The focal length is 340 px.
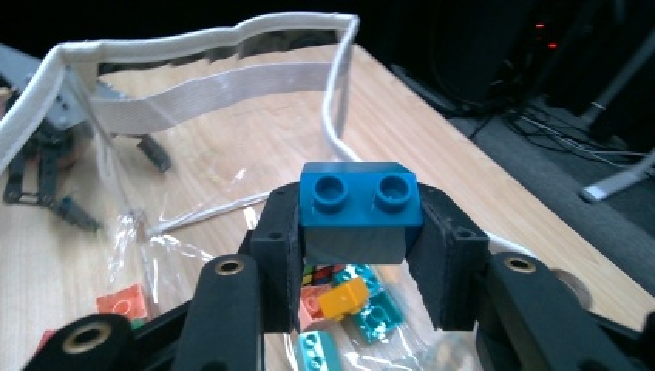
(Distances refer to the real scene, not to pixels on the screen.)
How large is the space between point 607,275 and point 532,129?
1.646 meters

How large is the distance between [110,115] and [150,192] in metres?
0.182

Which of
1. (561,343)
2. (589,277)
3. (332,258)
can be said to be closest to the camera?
(561,343)

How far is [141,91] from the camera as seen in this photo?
0.470m

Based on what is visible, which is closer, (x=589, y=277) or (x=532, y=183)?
(x=589, y=277)

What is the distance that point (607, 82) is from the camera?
1.749 meters

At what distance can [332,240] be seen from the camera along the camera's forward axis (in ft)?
0.289

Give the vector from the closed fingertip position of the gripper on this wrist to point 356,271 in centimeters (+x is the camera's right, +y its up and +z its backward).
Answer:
(1.8, -6.9, -19.4)

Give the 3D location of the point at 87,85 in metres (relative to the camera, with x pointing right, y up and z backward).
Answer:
(-0.131, 0.055, -0.182)

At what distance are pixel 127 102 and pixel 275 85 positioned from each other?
0.109m

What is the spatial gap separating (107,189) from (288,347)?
251mm

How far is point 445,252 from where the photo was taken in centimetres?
7.1

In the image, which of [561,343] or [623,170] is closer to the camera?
[561,343]

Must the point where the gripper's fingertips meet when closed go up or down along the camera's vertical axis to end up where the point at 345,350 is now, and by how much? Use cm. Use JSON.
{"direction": "down", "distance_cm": 12.8}

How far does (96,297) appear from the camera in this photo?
0.281m

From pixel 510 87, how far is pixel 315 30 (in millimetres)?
1814

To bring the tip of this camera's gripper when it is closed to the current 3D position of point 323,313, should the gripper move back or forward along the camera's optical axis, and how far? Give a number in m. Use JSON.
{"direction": "forward", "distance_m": 0.157}

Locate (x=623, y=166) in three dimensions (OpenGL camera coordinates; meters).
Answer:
(1.450, 0.101, -1.628)

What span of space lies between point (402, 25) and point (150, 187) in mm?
1532

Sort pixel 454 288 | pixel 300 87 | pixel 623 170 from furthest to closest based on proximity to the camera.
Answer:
pixel 623 170 → pixel 300 87 → pixel 454 288

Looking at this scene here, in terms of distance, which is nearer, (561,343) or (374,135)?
(561,343)

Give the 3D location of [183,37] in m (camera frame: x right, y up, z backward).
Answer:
(-0.083, 0.086, -0.193)

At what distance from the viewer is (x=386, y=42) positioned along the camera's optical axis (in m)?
1.645

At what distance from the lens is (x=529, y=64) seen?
1.713 metres

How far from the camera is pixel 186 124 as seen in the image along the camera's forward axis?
0.440 metres

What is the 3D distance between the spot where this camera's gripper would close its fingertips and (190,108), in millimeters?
168

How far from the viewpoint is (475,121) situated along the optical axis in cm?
174.2
